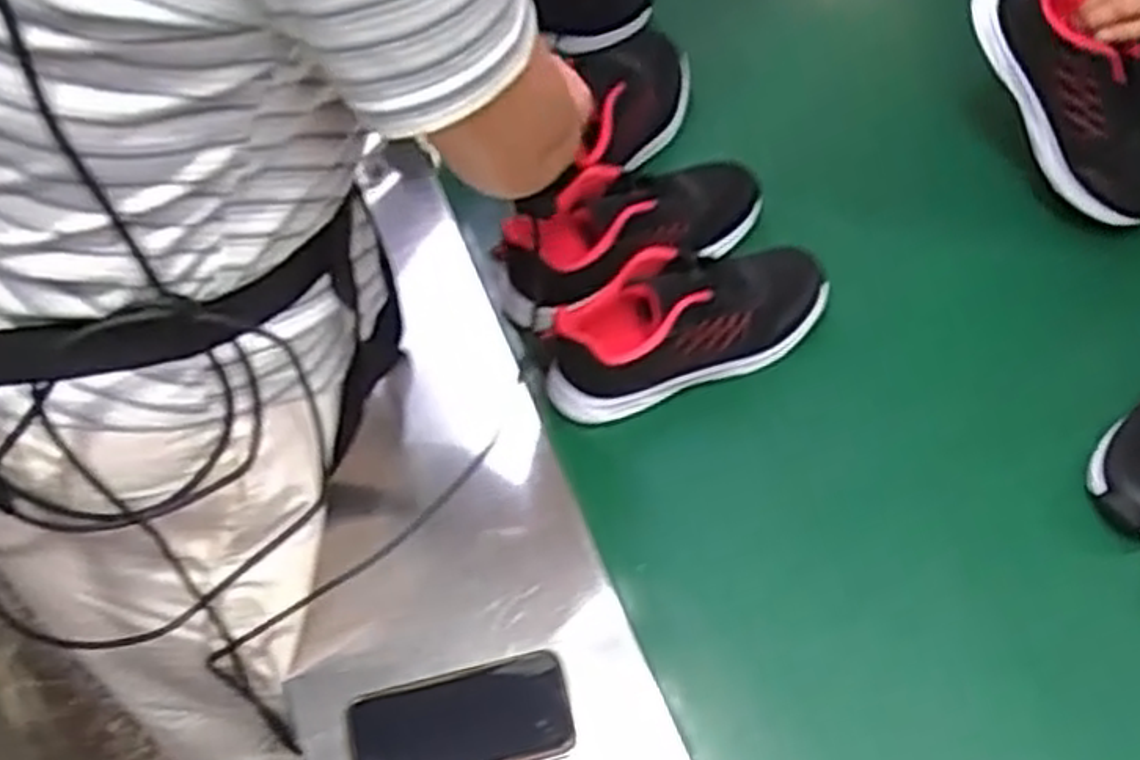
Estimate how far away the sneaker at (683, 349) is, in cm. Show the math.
Edges: (540, 372), (823, 271)
Physical size across the view: about 26.2 cm
Size in pixels = sqrt((823 - 540)^2 + (372 - 271)^2) = 300 px
Focal length: about 1000 px
Distance from the camera = focal length * physical size / size in pixels = 1000 * 26.2 / 300 = 87.3 cm
